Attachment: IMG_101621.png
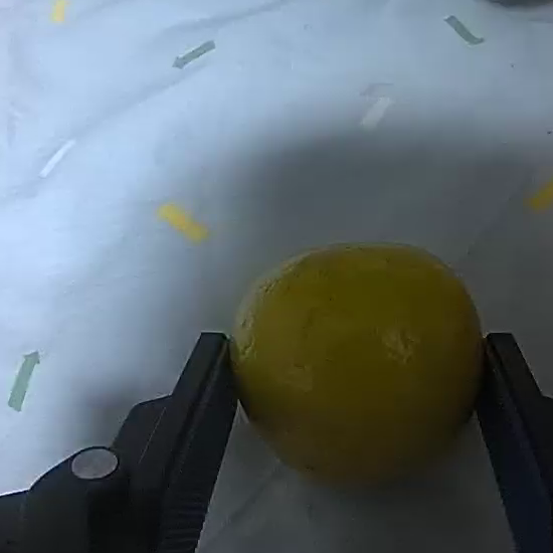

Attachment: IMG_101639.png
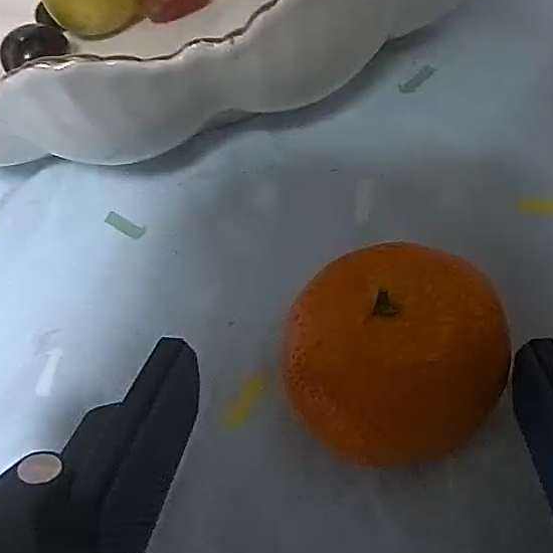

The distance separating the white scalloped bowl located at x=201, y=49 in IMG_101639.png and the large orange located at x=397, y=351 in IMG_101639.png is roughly 7.3 cm.
